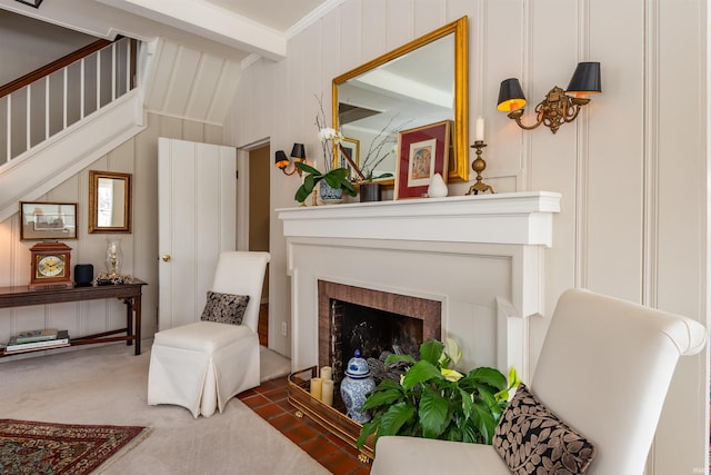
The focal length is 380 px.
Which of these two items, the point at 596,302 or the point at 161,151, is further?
the point at 161,151

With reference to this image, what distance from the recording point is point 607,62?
1528mm

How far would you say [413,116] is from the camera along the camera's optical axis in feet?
7.41

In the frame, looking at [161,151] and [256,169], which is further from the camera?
[256,169]

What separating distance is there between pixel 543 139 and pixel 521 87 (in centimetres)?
28

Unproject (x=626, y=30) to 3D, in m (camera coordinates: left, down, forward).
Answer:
(-1.04, -0.80, 1.48)

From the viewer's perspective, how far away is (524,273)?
160 cm

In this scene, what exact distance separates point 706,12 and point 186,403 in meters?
3.13

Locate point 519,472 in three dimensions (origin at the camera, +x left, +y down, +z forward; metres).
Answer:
(-0.46, 0.65, 1.07)

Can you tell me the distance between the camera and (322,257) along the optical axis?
273 cm

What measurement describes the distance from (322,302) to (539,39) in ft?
6.58

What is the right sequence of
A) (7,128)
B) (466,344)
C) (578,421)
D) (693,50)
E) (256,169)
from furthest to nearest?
(256,169) > (7,128) > (466,344) > (693,50) > (578,421)

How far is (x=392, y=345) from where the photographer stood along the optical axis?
2.57 m

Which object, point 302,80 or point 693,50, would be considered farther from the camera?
point 302,80

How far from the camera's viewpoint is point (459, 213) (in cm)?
179

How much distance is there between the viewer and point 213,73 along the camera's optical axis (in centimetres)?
409

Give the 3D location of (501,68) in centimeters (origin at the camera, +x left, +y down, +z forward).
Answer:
(-71, -82, 187)

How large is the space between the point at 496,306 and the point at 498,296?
0.16ft

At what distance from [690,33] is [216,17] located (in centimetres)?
299

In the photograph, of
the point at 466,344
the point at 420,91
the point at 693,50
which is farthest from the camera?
the point at 420,91

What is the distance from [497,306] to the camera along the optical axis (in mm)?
1710

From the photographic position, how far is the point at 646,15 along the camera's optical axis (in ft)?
4.68

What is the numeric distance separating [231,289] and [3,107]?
10.2 ft
